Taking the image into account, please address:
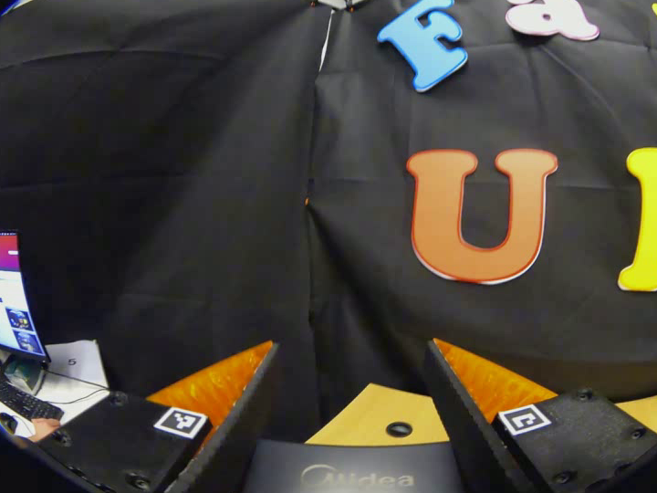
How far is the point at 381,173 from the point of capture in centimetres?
58.8

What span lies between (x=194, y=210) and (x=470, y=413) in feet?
2.177

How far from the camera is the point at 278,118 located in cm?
64.3

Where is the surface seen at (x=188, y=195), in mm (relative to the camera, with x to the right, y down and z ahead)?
(-325, -126, 603)

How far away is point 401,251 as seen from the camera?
56.0cm

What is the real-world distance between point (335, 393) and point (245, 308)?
0.372 meters

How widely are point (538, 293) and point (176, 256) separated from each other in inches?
29.46

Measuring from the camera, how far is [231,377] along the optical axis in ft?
0.365

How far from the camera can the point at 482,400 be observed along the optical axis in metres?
0.082

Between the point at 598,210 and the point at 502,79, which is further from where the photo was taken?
the point at 502,79

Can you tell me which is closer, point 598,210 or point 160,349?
point 598,210

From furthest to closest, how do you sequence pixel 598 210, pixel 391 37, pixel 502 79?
1. pixel 391 37
2. pixel 502 79
3. pixel 598 210

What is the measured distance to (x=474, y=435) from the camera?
0.067 m

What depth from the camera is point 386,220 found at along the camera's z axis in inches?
22.90

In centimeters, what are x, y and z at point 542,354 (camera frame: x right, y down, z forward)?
(37.6, 23.1, 38.2)

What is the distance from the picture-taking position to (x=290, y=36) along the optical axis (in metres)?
0.601

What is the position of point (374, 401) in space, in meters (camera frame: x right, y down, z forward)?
(0.093, 0.396, 0.560)

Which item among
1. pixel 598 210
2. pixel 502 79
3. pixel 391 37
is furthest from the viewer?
pixel 391 37

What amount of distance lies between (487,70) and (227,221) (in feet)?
2.216

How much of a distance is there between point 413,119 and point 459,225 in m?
0.277

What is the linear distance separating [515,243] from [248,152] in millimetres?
605

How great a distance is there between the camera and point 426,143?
1.721 ft

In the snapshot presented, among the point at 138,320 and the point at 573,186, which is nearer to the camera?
the point at 573,186
